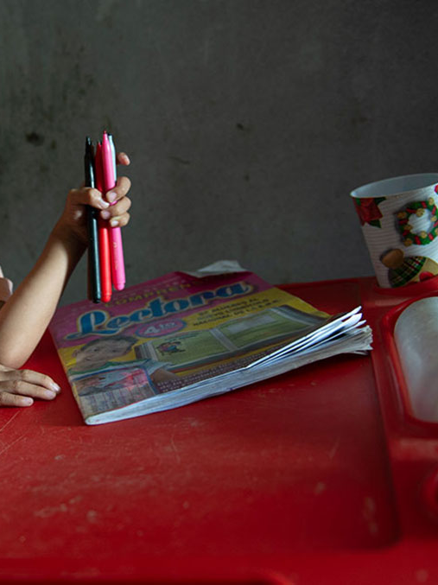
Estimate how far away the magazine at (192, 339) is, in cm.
76.8
